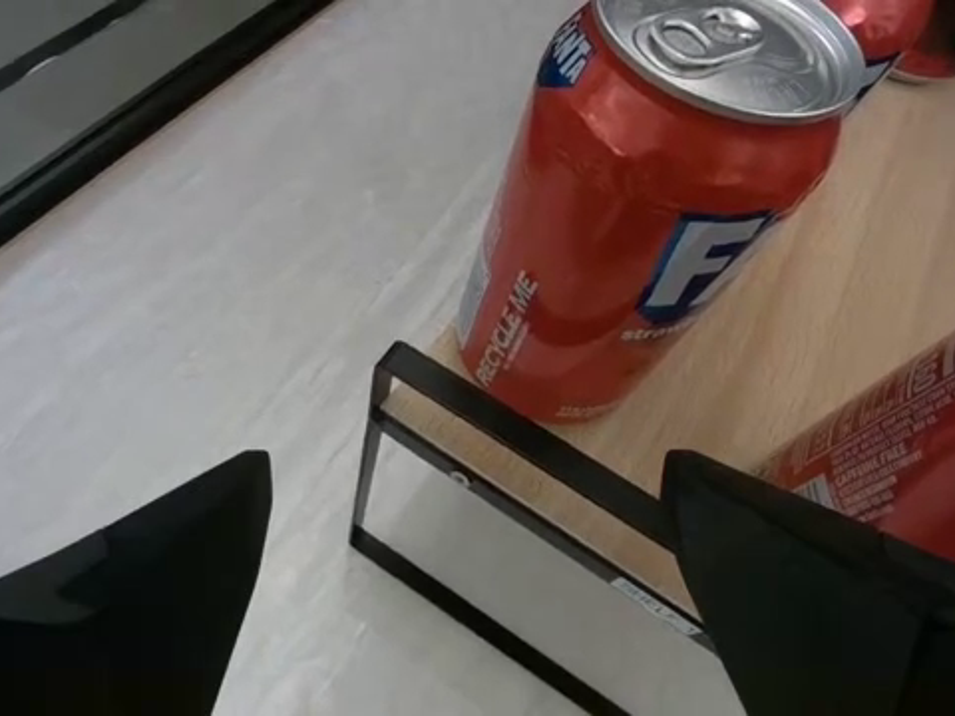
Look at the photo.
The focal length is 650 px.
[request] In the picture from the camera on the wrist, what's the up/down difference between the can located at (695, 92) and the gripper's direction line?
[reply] 0.062 m up
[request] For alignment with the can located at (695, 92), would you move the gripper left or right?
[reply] right
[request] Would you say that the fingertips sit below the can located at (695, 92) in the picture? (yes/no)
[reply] yes
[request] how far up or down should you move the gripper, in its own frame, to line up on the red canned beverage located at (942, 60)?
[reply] 0.092 m up
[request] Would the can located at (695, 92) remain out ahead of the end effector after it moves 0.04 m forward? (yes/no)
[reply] no
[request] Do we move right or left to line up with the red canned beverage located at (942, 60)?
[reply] right
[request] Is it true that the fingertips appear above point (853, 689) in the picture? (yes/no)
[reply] yes
